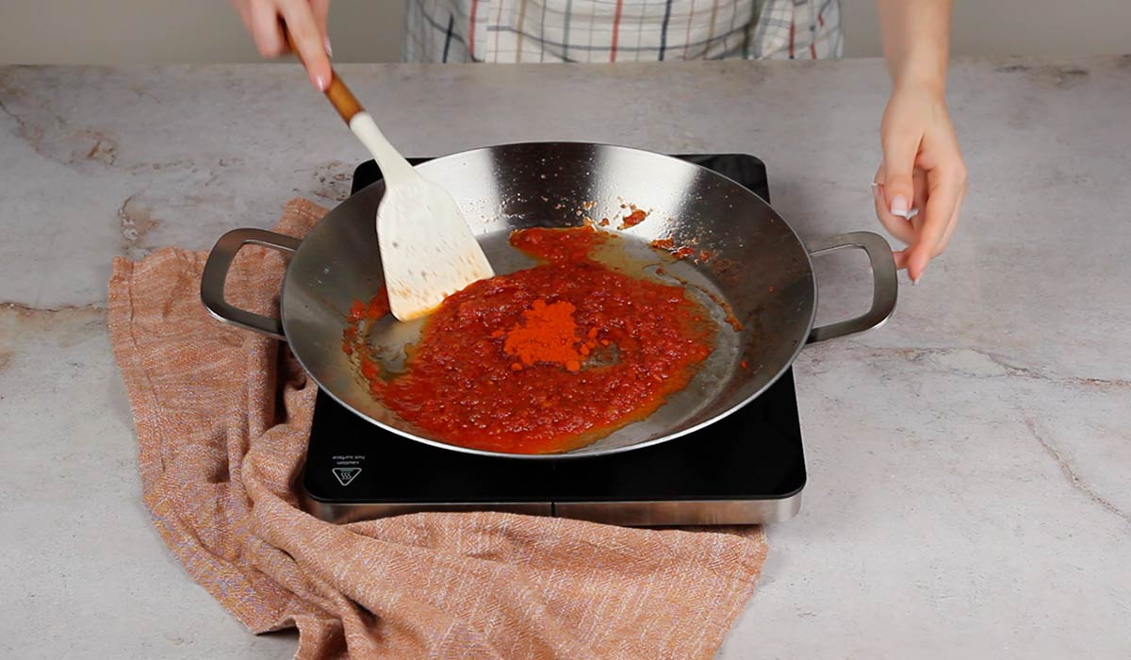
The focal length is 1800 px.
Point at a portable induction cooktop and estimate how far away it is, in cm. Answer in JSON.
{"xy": [573, 486], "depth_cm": 104.4}
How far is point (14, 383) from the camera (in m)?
1.18
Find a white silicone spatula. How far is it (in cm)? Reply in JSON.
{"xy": [412, 223], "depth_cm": 116.7}
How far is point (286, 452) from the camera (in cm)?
107.8
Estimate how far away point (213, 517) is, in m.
1.07
